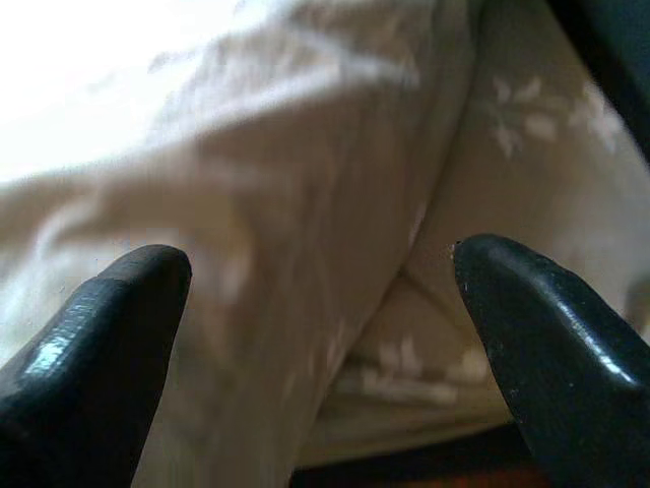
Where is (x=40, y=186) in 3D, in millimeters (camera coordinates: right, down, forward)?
(-84, -15, 119)

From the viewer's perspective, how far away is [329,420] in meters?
0.22

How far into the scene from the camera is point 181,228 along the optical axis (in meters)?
0.12

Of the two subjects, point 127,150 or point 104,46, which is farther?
point 104,46

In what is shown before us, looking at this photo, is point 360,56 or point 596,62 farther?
point 596,62

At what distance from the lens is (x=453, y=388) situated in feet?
0.73

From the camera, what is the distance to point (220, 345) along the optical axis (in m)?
0.12

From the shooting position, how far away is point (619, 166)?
0.900ft

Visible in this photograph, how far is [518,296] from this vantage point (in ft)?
0.25

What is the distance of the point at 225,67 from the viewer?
0.496 ft

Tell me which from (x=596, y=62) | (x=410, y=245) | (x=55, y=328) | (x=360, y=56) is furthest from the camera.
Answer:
(x=596, y=62)

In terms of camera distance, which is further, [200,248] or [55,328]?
[200,248]

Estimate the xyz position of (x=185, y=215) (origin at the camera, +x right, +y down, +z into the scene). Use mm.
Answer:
(-42, -7, 122)

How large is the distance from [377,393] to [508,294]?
0.520ft

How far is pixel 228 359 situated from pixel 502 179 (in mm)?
234

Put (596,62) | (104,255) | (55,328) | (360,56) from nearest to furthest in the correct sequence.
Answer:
1. (55,328)
2. (104,255)
3. (360,56)
4. (596,62)

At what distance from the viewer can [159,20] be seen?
6.78 inches

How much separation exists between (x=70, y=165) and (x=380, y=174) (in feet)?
0.38

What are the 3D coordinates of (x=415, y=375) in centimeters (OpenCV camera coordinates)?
(5.0, 7.6, 22.3)

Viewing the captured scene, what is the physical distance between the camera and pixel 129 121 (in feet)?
0.45

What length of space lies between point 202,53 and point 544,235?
225 mm

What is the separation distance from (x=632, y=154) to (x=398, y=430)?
0.24 metres

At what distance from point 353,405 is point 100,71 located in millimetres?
196
